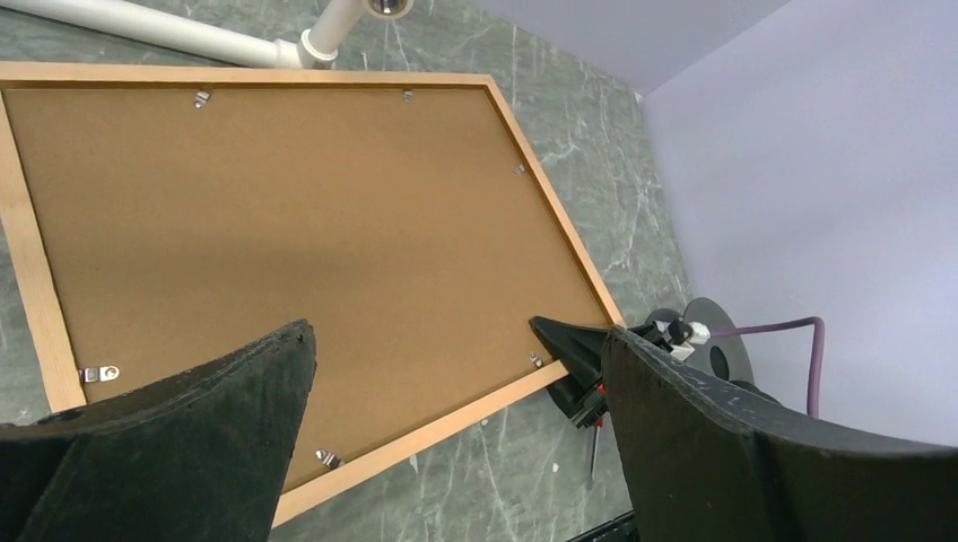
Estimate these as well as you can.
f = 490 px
[request] Tell me the distance from the viewpoint to the metal clip at x=97, y=373.
[reply] around 27.8 centimeters
[request] I need to line up with the metal clip at x=97, y=373. How far sideways?
[reply] left 21.4 centimeters
